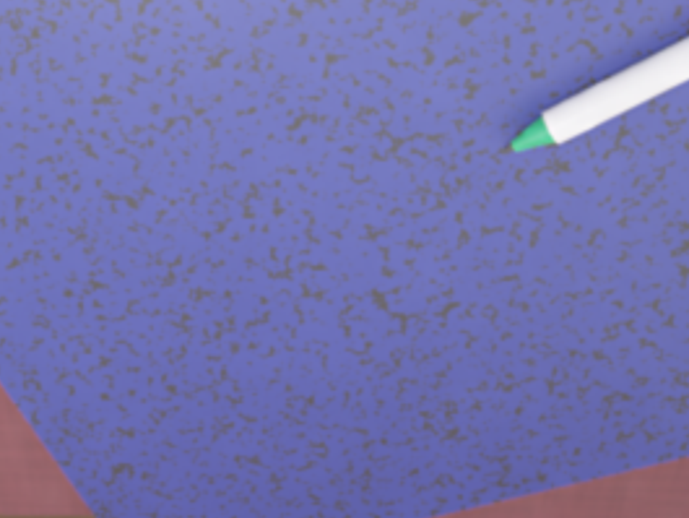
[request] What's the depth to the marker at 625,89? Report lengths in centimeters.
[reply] 40.4 centimeters
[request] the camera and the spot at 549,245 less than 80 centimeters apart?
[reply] yes
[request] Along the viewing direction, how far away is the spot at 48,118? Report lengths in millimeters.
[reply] 417 millimeters
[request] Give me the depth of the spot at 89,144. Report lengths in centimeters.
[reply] 42.5 centimeters
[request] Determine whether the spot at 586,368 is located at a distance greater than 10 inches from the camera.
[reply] yes
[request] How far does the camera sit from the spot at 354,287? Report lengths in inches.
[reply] 18.7 inches
